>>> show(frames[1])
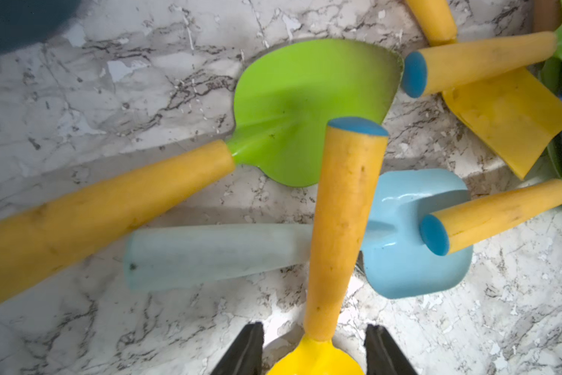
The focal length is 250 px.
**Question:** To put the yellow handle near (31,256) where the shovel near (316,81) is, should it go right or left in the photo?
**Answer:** Right

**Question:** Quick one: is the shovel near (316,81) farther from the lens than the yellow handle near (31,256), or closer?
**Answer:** Farther

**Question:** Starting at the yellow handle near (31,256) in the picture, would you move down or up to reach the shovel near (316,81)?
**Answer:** Up

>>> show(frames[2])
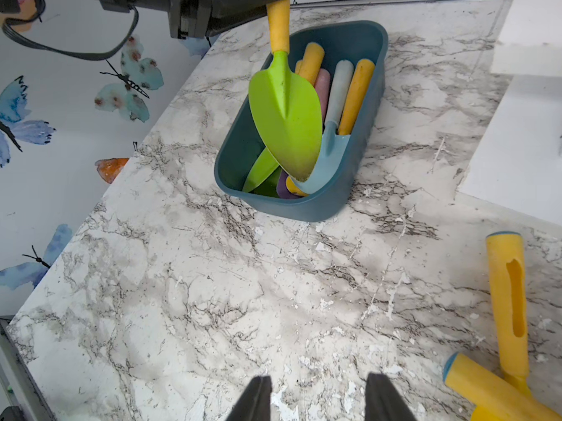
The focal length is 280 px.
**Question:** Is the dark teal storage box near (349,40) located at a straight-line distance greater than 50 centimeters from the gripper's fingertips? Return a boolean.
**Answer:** False

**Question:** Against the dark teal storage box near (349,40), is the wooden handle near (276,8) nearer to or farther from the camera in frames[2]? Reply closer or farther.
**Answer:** Closer

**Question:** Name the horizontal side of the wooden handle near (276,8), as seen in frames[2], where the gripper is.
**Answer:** Right

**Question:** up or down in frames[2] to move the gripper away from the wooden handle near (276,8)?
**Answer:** Down

